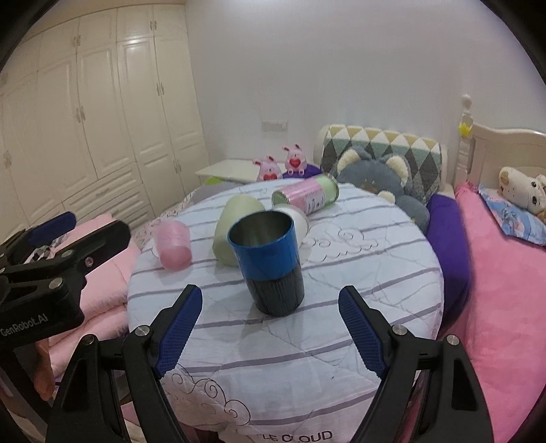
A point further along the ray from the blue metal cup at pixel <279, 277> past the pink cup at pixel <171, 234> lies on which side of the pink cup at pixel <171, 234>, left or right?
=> left
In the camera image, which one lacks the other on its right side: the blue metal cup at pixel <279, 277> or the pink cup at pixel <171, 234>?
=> the blue metal cup
